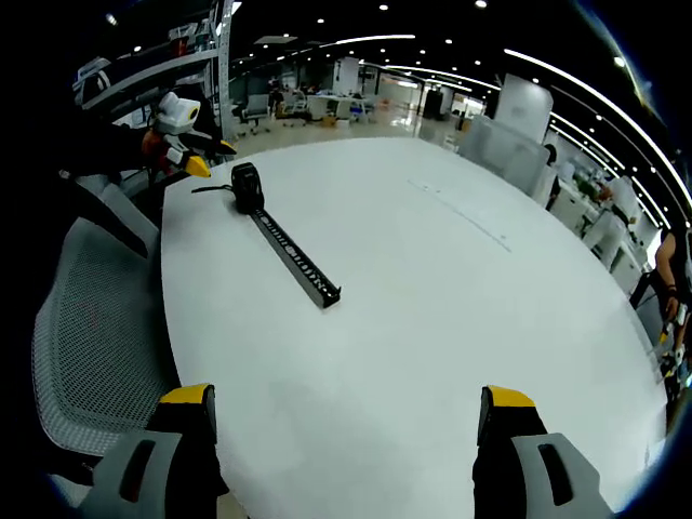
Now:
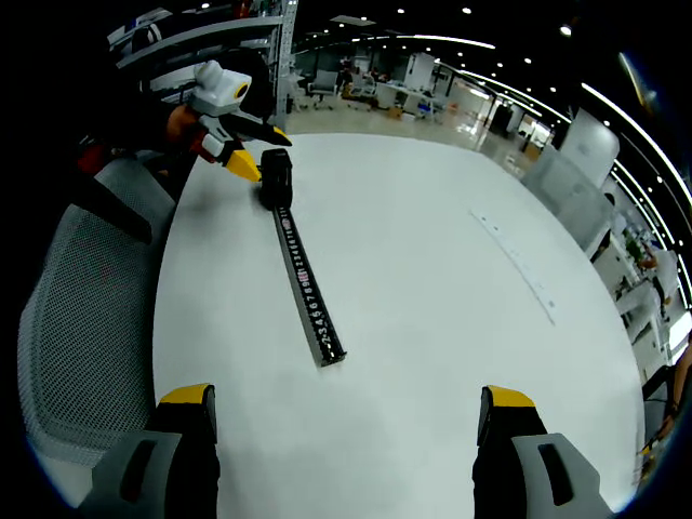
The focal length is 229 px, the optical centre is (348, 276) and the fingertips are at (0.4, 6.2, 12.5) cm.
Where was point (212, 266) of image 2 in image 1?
[210, 263]
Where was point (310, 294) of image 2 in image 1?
[302, 263]
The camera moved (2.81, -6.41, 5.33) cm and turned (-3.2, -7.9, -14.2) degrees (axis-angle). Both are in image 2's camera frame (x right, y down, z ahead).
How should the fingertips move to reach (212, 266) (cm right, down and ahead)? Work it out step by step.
Match in image 1: (210, 263)
Lens distortion: significant, but it mostly cancels in the depth
Corrected for the turn = (210, 263) rotated by (3.2, 7.9, 14.2) degrees = (257, 224)
Parallax in x = 257 − 212 = 45 px
Pixels from centre = 257 − 348 = -91 px
Depth = (focal length × move right − pixels from centre × move ahead) ÷ parallax = (229 × 2.81 − (-91) × 5.33) ÷ 45 = (643.49 − (-485.03)) ÷ 45 = 1128.52 ÷ 45 = 25.1 cm
Right of the camera ≈ -17.1 cm
Down from the camera ≈ -1.2 cm
From the fingertips = (right, down, depth) − fingertips = (-17.1, -1.2, 25.1) − (0.4, 6.2, 12.5) = (-17.5, -7.4, 12.6) cm
Between the fingers? no
